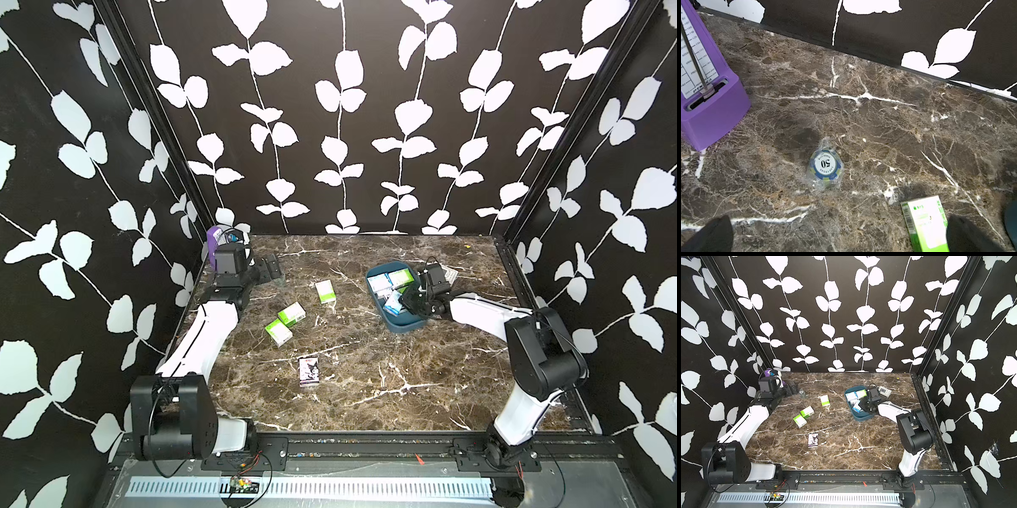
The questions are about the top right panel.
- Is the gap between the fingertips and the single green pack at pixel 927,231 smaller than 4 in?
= Nope
